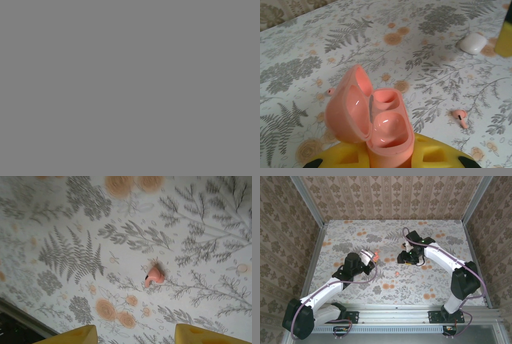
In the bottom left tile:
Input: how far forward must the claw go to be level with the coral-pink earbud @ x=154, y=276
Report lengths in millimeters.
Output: around 107 millimeters
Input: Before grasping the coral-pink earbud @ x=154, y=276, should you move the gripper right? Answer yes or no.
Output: yes
